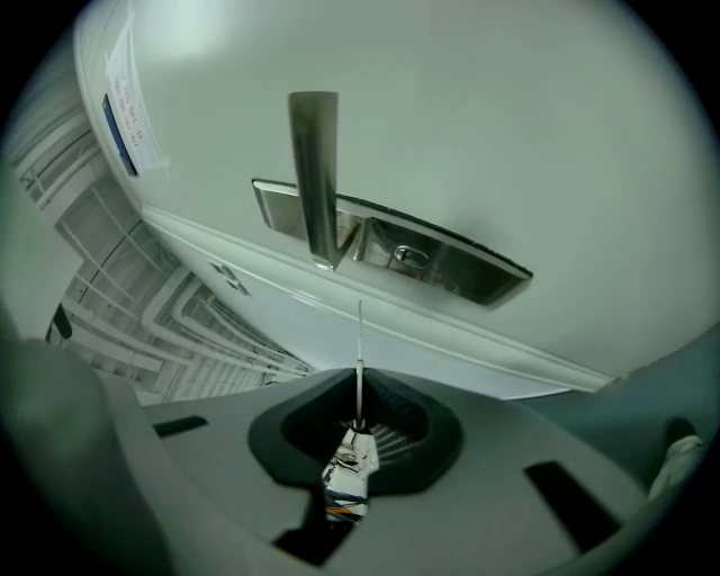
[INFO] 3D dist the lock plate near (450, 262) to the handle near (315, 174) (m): 0.140
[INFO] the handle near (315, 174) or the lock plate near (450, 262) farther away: lock plate
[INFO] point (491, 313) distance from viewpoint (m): 0.206
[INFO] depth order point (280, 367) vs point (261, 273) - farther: point (280, 367)
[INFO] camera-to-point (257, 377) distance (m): 2.715
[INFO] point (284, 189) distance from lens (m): 0.157
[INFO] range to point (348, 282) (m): 0.273
